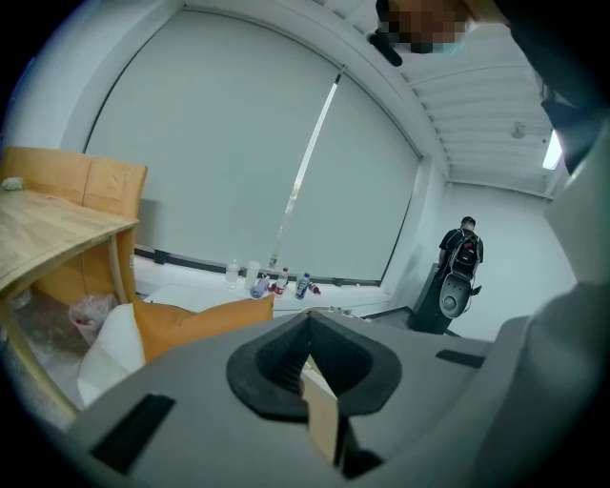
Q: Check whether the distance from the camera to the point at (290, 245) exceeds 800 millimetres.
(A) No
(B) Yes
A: (B) Yes
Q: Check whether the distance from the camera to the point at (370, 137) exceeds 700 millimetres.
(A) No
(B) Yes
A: (B) Yes
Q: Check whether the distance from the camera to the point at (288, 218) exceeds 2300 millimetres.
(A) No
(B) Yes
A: (A) No
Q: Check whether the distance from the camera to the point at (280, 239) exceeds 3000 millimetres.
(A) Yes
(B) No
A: (B) No
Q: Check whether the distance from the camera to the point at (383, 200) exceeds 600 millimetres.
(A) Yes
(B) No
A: (A) Yes
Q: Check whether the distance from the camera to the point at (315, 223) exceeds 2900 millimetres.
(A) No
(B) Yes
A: (A) No
